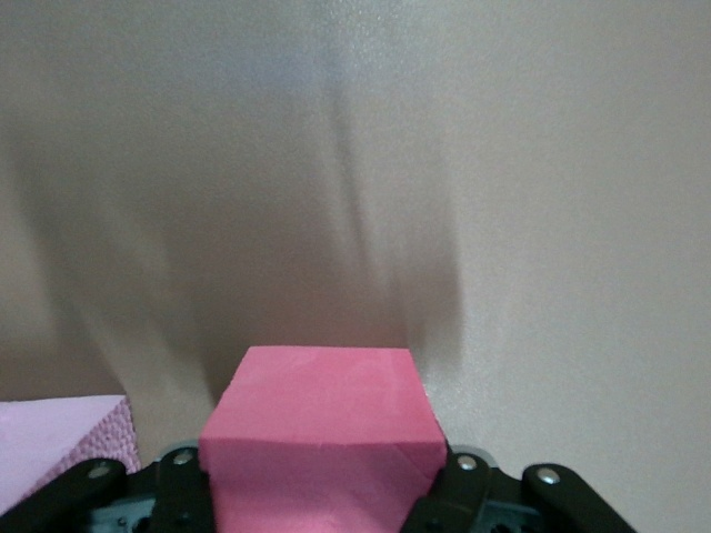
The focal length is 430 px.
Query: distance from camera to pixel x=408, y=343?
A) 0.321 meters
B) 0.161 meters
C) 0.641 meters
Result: B
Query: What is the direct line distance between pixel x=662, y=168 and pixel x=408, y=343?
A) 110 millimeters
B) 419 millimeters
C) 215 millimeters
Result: A
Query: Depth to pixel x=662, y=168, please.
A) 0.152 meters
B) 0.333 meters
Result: A
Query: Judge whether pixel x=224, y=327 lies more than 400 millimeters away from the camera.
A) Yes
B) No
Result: B
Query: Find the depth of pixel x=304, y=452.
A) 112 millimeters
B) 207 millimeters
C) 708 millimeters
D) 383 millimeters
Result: A
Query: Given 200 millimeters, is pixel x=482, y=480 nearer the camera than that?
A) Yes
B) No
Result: A
